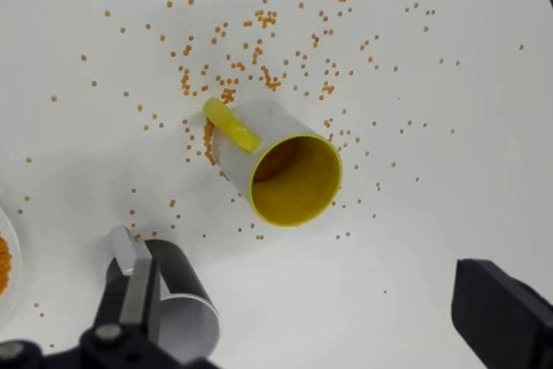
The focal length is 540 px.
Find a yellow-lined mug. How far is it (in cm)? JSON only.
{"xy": [291, 180], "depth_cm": 49.9}
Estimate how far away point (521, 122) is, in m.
0.604
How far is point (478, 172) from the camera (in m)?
0.617
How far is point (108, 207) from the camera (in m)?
0.499
